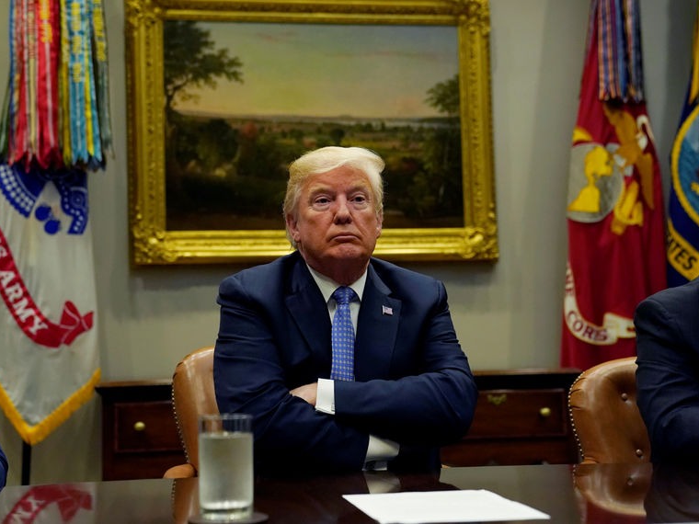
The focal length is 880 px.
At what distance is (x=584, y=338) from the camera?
450cm

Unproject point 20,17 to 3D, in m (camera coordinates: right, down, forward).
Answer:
(-1.50, -1.11, 4.01)

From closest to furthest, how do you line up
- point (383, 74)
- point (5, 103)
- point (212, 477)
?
point (212, 477), point (5, 103), point (383, 74)

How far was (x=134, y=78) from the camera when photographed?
4475 millimetres

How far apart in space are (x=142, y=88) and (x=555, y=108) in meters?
2.21

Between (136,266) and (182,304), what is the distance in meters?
0.30

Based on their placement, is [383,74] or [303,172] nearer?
[303,172]

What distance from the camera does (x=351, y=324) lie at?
8.33 ft

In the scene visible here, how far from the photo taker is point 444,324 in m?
2.66

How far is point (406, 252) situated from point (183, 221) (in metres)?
1.16

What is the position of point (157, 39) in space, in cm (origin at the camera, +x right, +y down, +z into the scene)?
(-98, -113, 451)

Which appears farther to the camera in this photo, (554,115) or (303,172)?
(554,115)

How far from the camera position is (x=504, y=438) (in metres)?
4.07

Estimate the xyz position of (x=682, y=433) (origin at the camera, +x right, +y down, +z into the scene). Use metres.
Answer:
(0.80, 0.41, 2.13)

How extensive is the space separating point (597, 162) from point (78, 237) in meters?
2.63

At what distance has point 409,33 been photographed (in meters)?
4.76

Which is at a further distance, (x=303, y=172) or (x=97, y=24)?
(x=97, y=24)

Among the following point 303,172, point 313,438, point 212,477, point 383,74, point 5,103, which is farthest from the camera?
point 383,74

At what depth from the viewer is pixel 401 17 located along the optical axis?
4748 mm

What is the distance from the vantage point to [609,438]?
2.41 m

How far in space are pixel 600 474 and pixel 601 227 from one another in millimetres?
2883

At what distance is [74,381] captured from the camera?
4091mm

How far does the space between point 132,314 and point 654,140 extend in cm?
293
